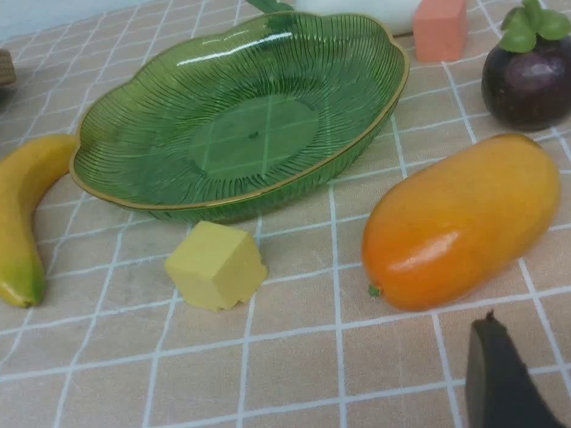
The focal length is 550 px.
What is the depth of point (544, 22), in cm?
32.2
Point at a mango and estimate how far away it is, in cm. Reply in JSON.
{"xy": [460, 223], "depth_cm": 24.2}
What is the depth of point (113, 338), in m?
0.312
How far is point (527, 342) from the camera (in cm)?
24.2
